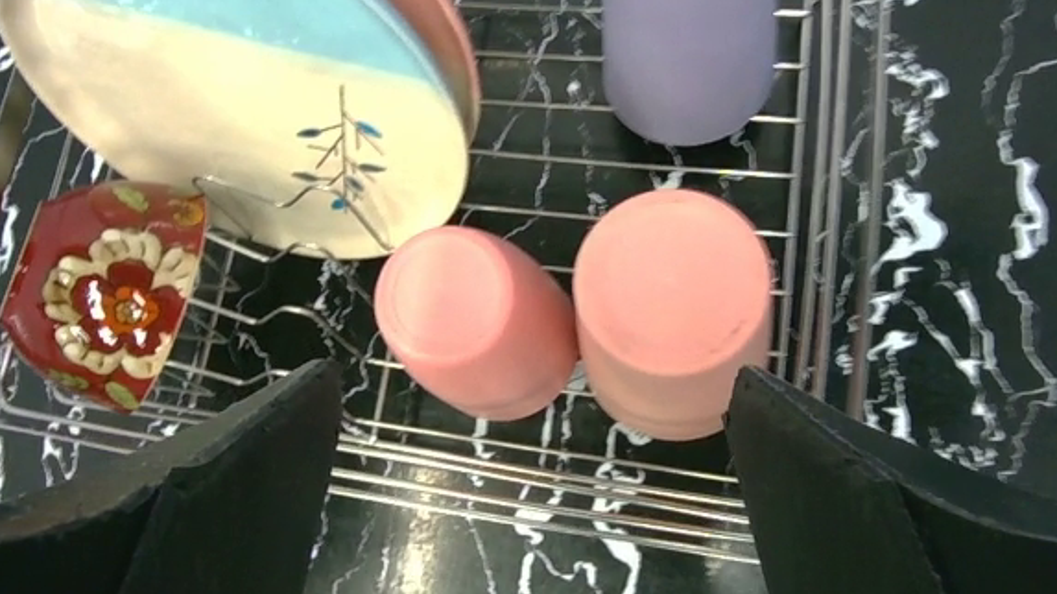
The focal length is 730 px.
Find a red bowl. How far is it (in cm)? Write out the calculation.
Pixel: (104, 281)
Endpoints: (64, 386), (139, 182)
Size in the image = √((139 - 64)² + (386 - 182)²) = 217 px
Real size ≈ 9.7 cm
Depth = focal length × real size / size in the image = 730 × 9.7 / 217 = 32.6 cm
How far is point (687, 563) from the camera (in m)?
0.35
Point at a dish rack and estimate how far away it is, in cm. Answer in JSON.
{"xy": [570, 473], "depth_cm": 36.9}
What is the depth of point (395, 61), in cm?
28.2
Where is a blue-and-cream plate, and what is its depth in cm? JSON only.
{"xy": [201, 45], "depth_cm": 29.5}
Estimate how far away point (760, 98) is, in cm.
35.8
